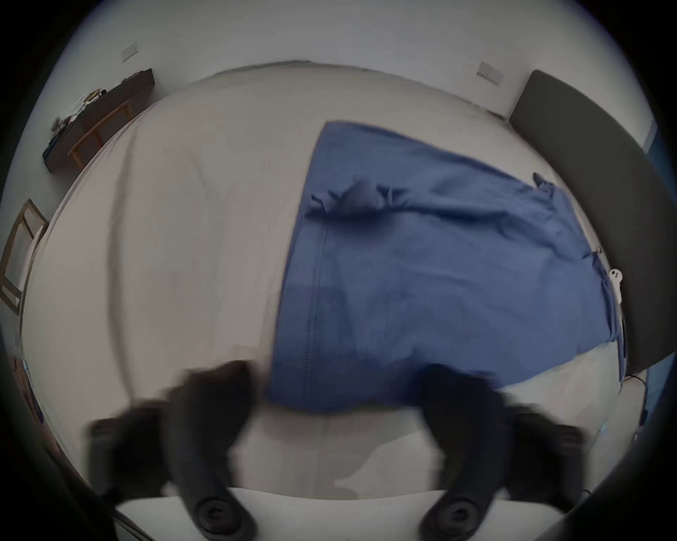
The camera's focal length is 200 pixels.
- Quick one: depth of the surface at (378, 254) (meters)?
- 0.175 m.
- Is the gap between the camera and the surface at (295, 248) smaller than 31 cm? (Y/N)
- Y.
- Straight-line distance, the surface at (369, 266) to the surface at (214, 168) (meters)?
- 0.209 m.
